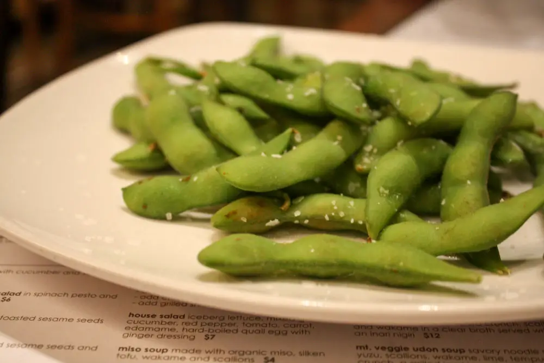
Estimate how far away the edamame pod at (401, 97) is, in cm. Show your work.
Edges: (366, 66), (433, 116)
Actual size ≈ 2.4 cm
Size in the image = √((433 − 366)² + (116 − 66)²) = 84 px
Focal length ≈ 810 px
Depth = focal length × actual size / size in the image = 810 × 2.4 / 84 = 23.1 cm
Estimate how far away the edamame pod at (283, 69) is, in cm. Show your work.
Edges: (254, 65), (323, 63)
Actual size ≈ 2.3 cm
Size in the image = √((323 − 254)² + (65 − 63)²) = 69 px
Depth = focal length × actual size / size in the image = 810 × 2.3 / 69 = 27.0 cm
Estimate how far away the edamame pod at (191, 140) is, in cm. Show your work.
Edges: (151, 100), (209, 166)
Actual size ≈ 2.7 cm
Size in the image = √((209 − 151)² + (166 − 100)²) = 88 px
Depth = focal length × actual size / size in the image = 810 × 2.7 / 88 = 24.9 cm
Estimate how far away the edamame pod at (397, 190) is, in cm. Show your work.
Edges: (449, 145), (366, 230)
Actual size ≈ 3.2 cm
Size in the image = √((449 − 366)² + (230 − 145)²) = 119 px
Depth = focal length × actual size / size in the image = 810 × 3.2 / 119 = 21.8 cm
